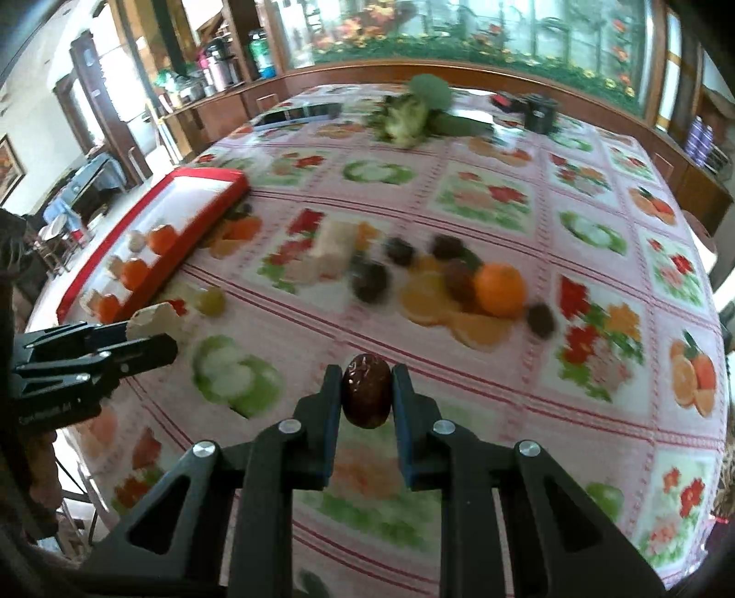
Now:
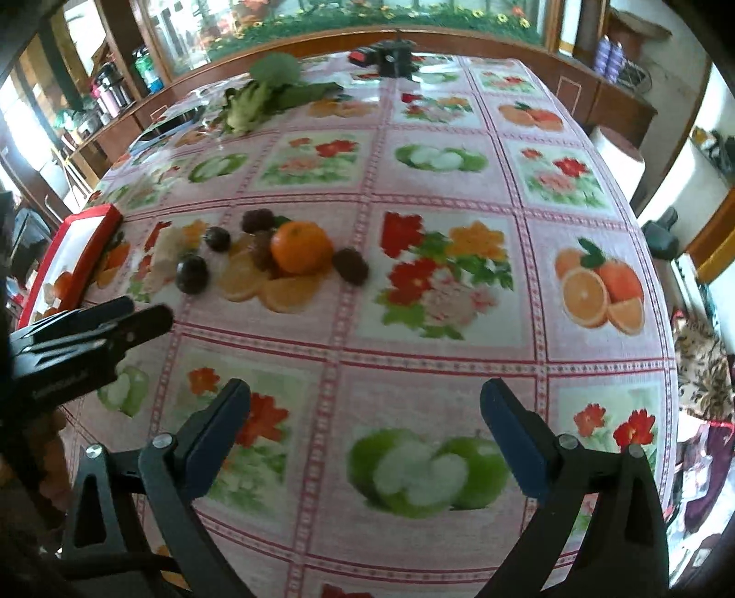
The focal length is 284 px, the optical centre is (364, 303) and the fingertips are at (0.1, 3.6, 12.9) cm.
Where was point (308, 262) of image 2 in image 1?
[506, 306]
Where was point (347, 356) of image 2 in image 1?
[530, 402]
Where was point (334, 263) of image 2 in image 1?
[529, 314]
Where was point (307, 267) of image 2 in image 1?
[504, 311]
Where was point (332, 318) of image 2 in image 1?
[520, 364]
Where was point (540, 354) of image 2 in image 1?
[653, 422]
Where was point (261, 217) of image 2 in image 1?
[452, 244]
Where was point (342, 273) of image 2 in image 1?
[531, 324]
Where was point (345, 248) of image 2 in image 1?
[540, 303]
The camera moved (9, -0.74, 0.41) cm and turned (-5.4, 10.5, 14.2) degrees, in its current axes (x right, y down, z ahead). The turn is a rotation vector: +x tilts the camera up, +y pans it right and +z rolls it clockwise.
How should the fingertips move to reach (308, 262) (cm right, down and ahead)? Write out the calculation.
Same point in image 1: (506, 306)
Lens distortion: too large to triangulate
Depth ≈ 16.7 cm
Right of the camera = (x - centre x) × depth / focal length = (308 - 364) × 16.7 / 284 = -3.3 cm
Down from the camera = (y - centre y) × depth / focal length = (262 - 303) × 16.7 / 284 = -2.4 cm
Offset = (right, down, depth) - fingertips = (-3.3, -2.4, 16.7) - (0.1, 3.6, 12.9) = (-3.4, -6.0, 3.8) cm
If I closed now, would that point be between the fingertips? no
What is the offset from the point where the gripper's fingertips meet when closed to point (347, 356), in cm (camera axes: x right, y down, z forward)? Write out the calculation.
Same point in image 1: (530, 402)
Lens distortion: too large to triangulate
Depth ≈ 15.5 cm
Right of the camera = (x - centre x) × depth / focal length = (347 - 364) × 15.5 / 284 = -0.9 cm
Down from the camera = (y - centre y) × depth / focal length = (356 - 303) × 15.5 / 284 = 2.9 cm
Offset = (right, down, depth) - fingertips = (-0.9, 2.9, 15.5) - (0.1, 3.6, 12.9) = (-1.0, -0.7, 2.6) cm
If I closed now, would that point be between the fingertips? no
